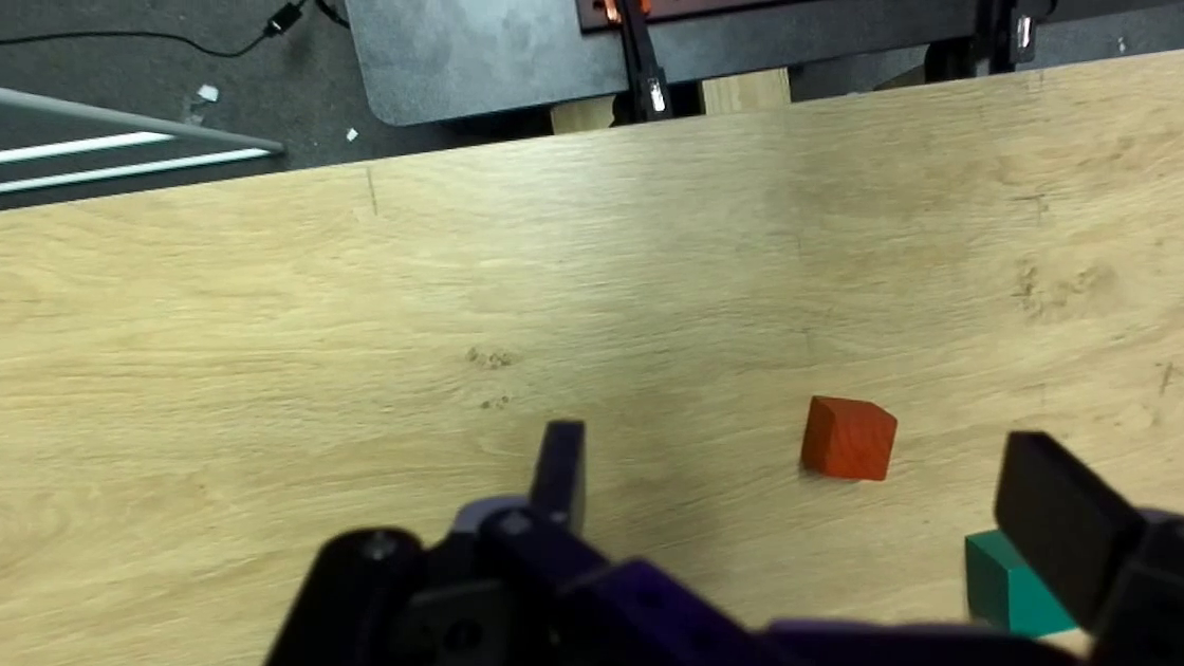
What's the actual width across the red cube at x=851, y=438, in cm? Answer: 5.2 cm
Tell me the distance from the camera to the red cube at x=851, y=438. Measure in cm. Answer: 45.8 cm
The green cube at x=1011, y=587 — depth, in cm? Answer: 47.8 cm
